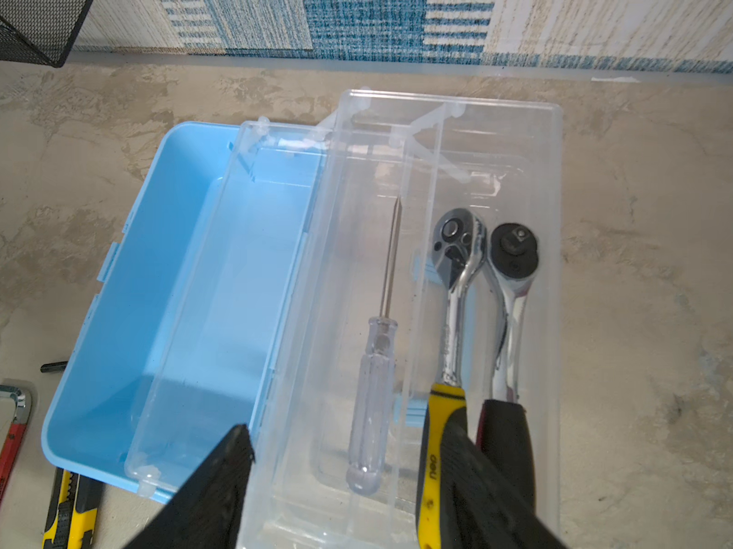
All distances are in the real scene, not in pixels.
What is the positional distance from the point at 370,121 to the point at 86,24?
0.537m

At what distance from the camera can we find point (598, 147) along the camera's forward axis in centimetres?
30.8

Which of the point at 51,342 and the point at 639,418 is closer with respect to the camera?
the point at 639,418

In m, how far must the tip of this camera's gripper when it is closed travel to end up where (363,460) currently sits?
0.056

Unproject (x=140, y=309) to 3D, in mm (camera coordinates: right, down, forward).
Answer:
(-203, 29, 264)

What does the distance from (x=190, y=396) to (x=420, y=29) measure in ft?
1.431

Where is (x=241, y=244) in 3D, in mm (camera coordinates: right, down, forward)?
(-129, -29, 311)

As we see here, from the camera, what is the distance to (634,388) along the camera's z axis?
247mm

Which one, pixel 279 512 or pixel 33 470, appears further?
pixel 33 470

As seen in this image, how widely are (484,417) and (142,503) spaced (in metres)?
0.291

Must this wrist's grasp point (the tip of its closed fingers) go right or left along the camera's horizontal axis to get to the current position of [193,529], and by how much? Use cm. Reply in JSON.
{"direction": "left", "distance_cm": 2.7}

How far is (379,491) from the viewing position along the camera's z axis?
0.139m

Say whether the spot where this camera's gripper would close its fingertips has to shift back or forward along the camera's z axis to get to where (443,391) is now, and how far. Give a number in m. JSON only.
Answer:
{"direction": "forward", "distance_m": 0.049}

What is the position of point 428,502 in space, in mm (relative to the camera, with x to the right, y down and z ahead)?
(25, 88, 131)

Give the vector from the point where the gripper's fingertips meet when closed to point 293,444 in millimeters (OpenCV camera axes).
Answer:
(-28, 27, 53)

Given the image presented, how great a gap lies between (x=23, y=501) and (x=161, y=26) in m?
0.536

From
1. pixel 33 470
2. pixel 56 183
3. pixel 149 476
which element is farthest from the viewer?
pixel 56 183

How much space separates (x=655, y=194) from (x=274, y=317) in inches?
13.94

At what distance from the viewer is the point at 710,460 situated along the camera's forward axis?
23.1 centimetres

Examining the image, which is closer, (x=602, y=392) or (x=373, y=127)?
(x=373, y=127)

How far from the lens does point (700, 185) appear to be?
288 millimetres

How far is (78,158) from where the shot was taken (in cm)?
37.3

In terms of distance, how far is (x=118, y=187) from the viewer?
353 millimetres

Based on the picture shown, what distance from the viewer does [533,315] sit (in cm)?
15.3

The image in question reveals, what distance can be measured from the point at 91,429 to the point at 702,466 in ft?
1.450

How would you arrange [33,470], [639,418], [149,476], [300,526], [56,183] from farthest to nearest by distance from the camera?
[56,183], [33,470], [639,418], [149,476], [300,526]

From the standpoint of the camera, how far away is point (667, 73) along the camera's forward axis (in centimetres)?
34.1
